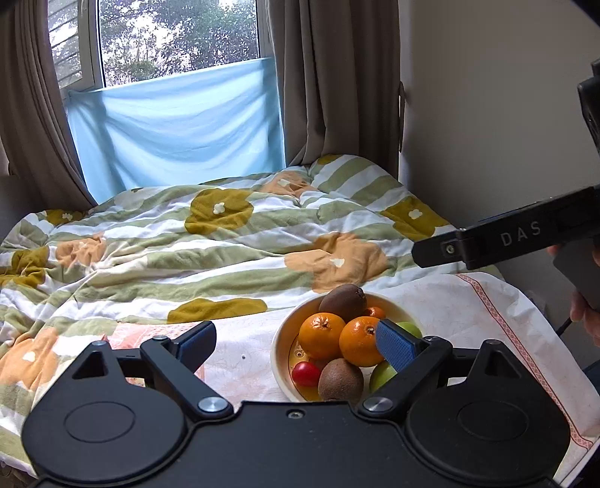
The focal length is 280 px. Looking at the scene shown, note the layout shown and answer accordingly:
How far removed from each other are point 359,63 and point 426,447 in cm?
146.4

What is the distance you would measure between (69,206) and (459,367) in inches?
68.17

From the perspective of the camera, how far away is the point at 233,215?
3.067 feet

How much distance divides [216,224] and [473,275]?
0.791 meters

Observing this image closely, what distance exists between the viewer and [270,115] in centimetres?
135.7

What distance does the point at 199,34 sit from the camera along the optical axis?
102.2 cm

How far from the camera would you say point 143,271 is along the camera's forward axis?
772mm

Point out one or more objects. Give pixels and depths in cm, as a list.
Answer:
- cream bowl (279, 340): 34.5 cm
- red tomato (306, 374): 30.7 cm

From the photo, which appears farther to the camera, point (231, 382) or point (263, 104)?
point (263, 104)

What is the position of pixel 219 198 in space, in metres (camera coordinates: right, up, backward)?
(-0.284, 0.233, -1.000)

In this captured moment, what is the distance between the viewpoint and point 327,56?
969mm

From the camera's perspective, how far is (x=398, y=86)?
115.0 cm

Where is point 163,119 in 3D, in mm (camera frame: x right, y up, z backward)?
(-695, 743, -1220)

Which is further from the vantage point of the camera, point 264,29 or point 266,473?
point 264,29

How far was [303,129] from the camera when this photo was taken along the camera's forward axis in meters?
1.212

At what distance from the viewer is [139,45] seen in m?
0.955

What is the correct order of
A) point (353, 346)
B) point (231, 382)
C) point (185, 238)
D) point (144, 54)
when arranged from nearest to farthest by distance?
point (353, 346) < point (231, 382) < point (185, 238) < point (144, 54)

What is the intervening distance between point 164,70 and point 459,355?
161.6cm
